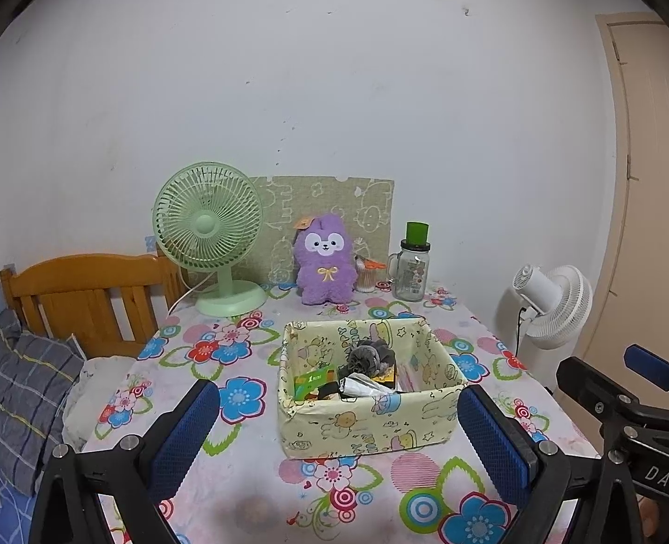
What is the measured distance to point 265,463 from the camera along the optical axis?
264 millimetres

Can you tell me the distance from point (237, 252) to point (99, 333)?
66.4cm

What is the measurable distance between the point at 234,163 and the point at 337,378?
1.937ft

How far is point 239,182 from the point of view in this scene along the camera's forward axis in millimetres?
487

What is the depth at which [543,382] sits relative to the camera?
3.714 feet

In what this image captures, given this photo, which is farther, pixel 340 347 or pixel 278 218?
pixel 278 218

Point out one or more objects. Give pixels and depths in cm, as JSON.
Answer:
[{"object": "flowered table", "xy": [250, 497], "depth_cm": 21.9}, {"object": "fabric box", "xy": [367, 422], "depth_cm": 24.9}]

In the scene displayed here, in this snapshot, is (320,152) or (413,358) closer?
(413,358)

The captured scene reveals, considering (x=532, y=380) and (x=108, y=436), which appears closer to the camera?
(x=108, y=436)

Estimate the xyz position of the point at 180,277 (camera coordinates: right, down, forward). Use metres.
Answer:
(-0.412, 0.007, 0.694)

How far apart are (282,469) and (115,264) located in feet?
2.43

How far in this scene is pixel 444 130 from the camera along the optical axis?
0.69 meters

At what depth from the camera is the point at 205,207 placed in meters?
0.47

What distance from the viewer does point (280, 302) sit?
2.182 ft

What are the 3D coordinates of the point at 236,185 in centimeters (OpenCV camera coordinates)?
(-17.6, -16.0, 48.4)

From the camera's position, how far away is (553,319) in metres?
0.67

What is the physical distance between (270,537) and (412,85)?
92.8 centimetres

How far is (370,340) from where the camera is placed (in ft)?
1.19
